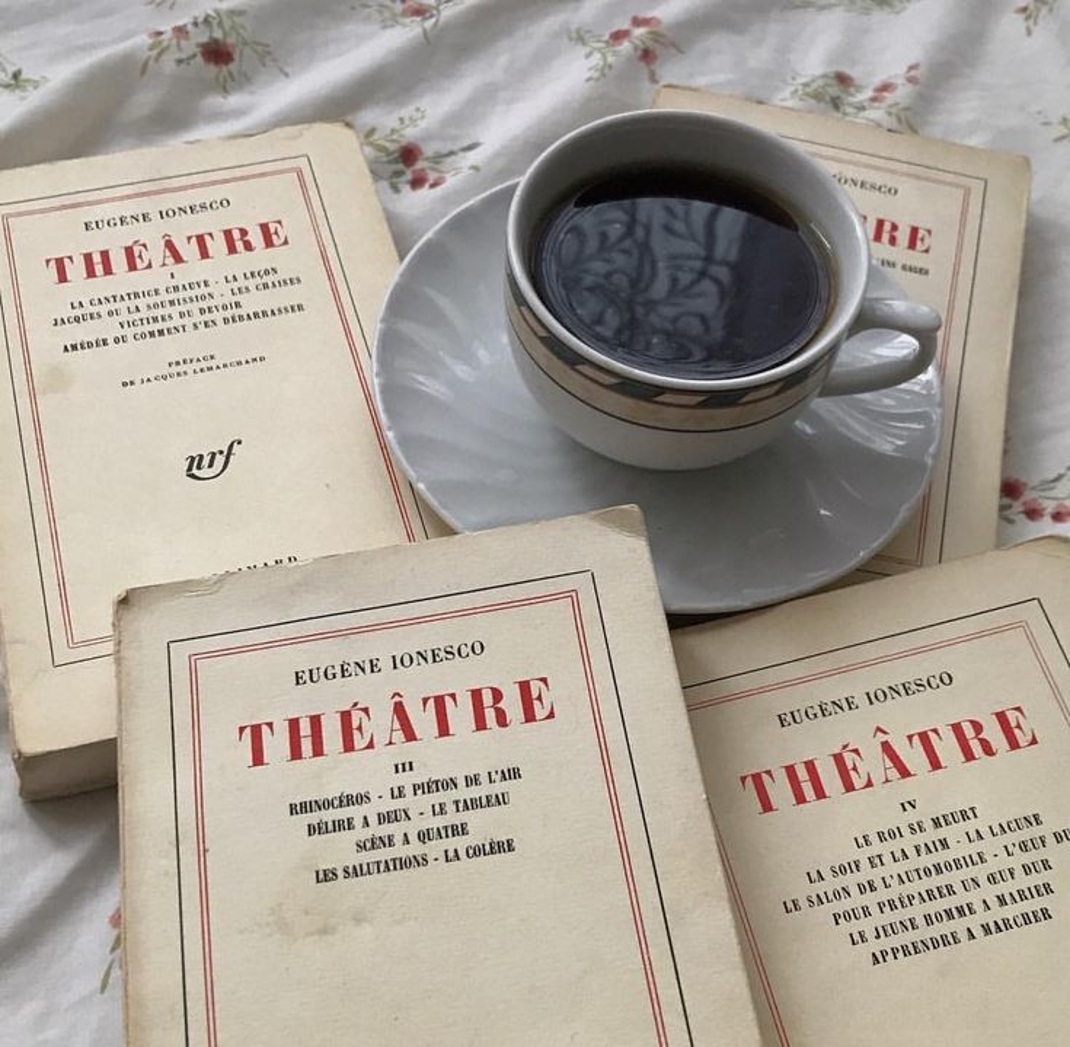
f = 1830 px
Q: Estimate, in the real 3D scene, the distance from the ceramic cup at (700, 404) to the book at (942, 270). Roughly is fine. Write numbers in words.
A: one hundred thirty-five millimetres
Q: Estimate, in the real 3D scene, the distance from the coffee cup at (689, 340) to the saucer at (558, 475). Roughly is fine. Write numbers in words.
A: fifty millimetres
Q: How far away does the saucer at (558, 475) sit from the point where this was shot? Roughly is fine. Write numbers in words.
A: four hundred seventy-five millimetres
